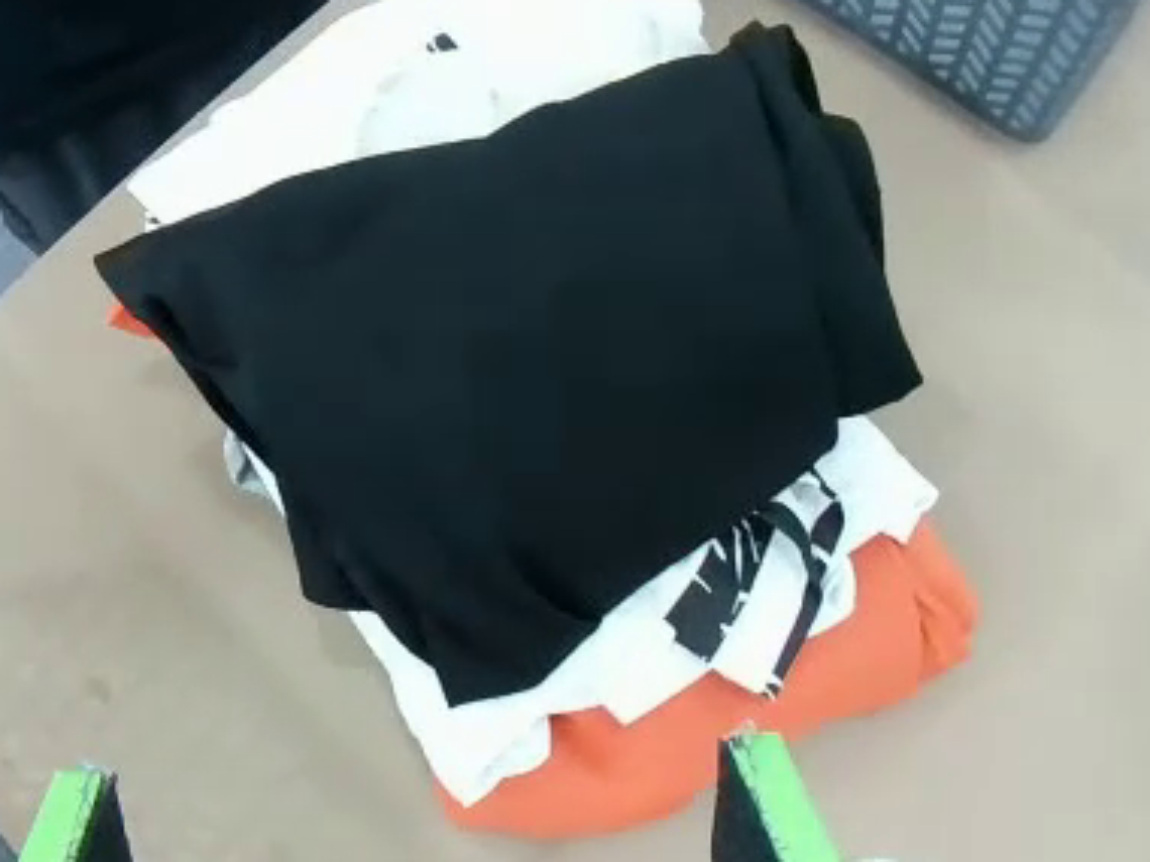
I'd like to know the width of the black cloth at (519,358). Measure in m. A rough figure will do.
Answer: Approximately 0.14 meters.
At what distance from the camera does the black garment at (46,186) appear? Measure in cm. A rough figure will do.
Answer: Its depth is about 75 centimeters.
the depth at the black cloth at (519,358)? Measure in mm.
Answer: That's 275 millimeters.
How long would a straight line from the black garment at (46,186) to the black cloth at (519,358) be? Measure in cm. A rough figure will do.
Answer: Just about 58 centimeters.
